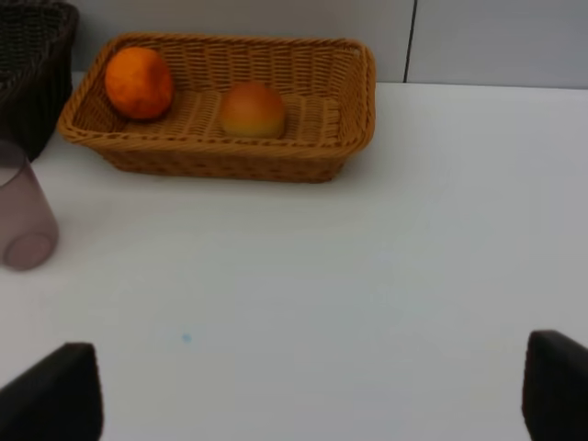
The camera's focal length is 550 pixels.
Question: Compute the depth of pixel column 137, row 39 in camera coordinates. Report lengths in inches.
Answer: 24.0

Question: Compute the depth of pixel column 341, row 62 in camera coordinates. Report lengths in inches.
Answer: 23.8

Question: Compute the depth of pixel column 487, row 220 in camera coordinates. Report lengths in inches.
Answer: 19.9

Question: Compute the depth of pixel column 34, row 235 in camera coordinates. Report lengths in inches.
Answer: 18.3

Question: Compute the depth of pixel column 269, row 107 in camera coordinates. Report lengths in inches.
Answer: 21.7

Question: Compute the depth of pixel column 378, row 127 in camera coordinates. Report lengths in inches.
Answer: 23.8

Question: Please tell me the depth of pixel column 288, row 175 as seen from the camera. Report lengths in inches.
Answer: 20.9

